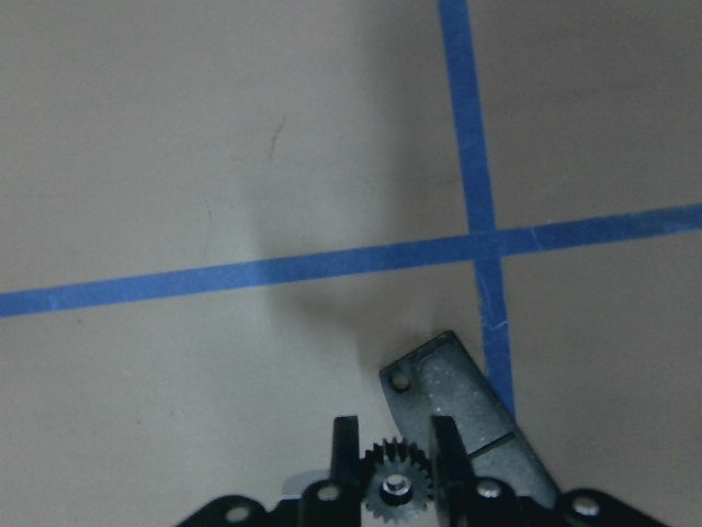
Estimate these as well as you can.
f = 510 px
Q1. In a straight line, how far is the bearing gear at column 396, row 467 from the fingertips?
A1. Around 0.7 cm, I'd say.

